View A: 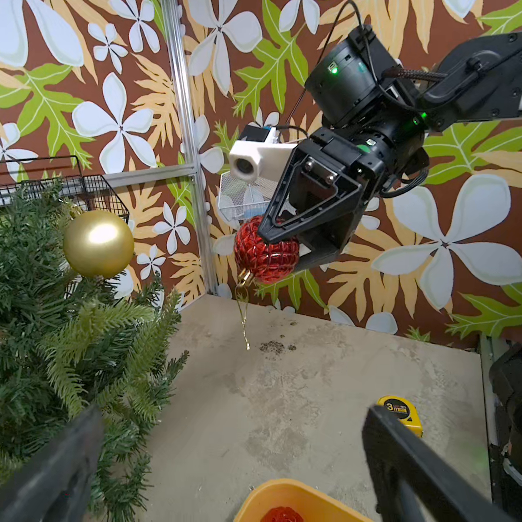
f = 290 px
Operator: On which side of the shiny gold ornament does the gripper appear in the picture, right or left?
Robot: right
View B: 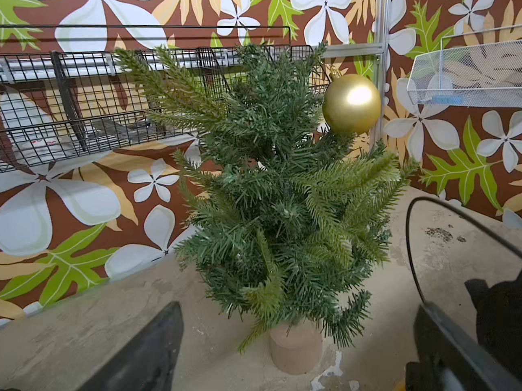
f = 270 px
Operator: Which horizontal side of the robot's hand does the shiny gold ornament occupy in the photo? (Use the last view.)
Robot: right
